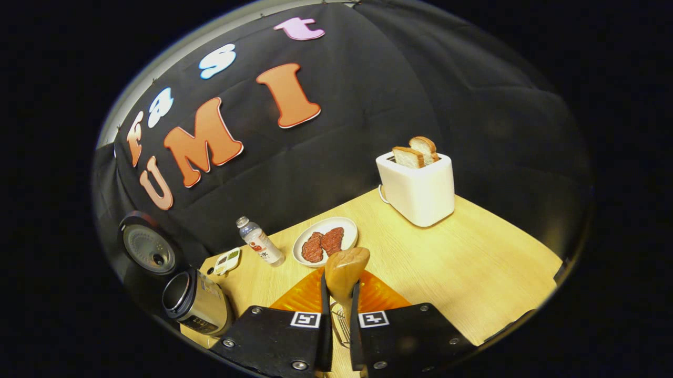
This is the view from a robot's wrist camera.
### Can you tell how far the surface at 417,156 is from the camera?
0.292 m

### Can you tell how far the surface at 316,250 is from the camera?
0.412 m

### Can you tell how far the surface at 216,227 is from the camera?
0.630 m

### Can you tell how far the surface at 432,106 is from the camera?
0.560 m

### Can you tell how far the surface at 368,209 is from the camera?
0.529 m

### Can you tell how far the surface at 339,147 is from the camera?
0.599 m

